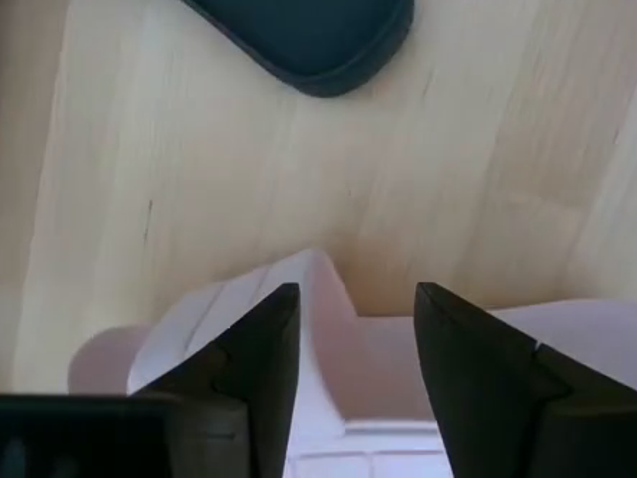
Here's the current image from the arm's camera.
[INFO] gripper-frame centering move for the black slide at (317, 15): left 0.2 inches and up 2.8 inches
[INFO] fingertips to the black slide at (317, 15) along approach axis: 4.5 inches
